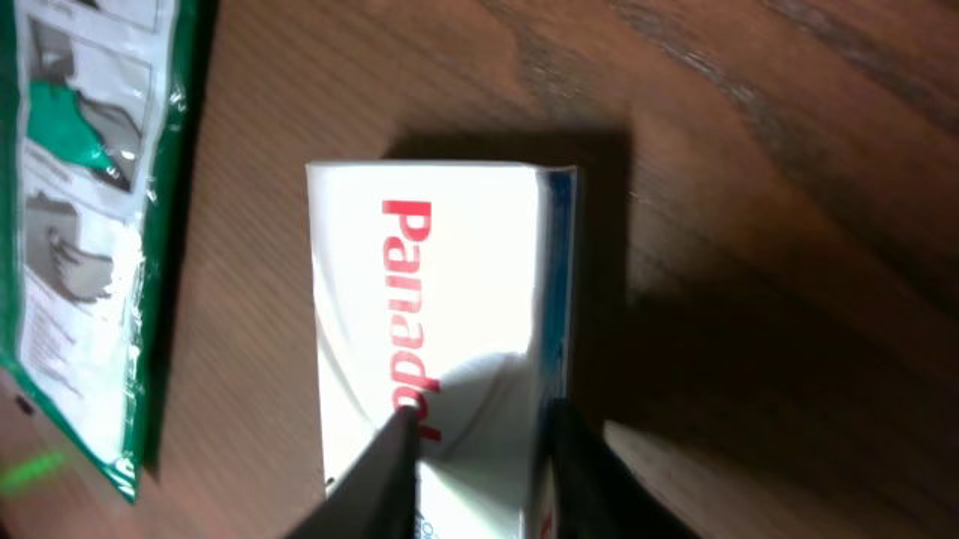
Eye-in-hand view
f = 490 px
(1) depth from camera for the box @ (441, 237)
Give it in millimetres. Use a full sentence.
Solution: From where the picture was taken, the box @ (441, 237) is about 85 mm away.
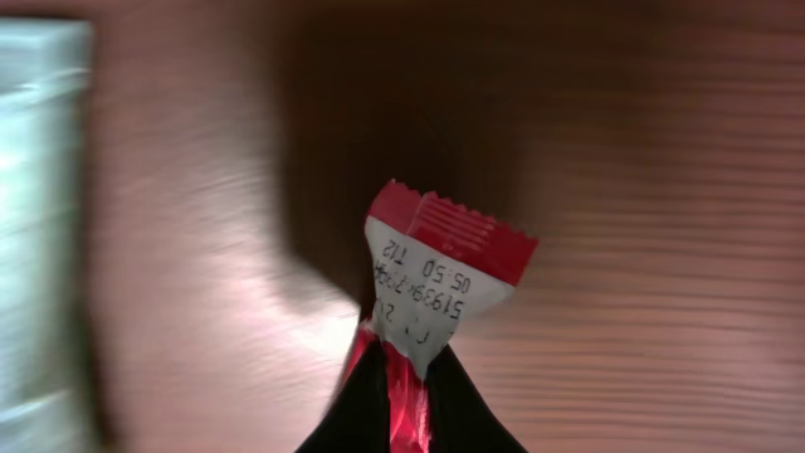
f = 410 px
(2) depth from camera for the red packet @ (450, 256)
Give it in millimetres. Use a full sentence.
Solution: From where the picture was taken, the red packet @ (450, 256) is about 76 mm away.
